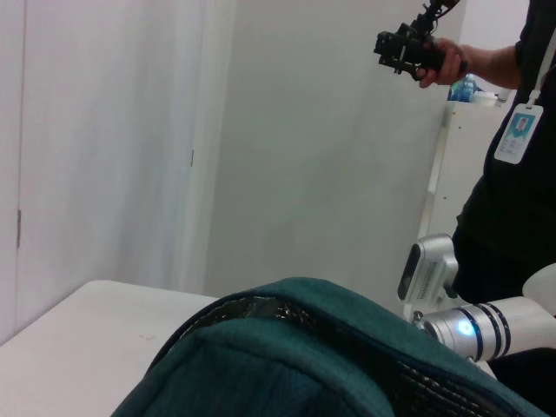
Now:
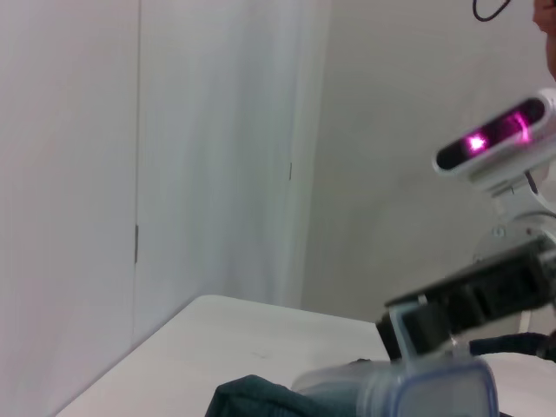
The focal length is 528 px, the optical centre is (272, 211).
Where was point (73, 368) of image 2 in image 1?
out of view
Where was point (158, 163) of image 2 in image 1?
[44, 148]
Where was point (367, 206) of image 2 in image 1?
[268, 195]
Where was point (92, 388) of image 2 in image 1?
out of view
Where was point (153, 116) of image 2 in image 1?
[39, 101]
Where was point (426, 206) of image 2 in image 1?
[321, 196]
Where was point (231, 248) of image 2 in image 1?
[126, 234]
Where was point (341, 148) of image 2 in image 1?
[244, 138]
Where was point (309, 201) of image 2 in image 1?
[212, 189]
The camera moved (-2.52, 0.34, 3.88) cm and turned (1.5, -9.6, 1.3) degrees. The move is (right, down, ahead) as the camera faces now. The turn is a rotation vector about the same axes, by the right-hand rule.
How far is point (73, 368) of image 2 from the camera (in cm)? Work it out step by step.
In image 1: out of view, so can't triangulate
Depth by eye ≈ 49.7 cm
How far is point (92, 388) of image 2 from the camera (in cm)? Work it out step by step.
In image 1: out of view, so can't triangulate
Depth by eye ≈ 52.7 cm
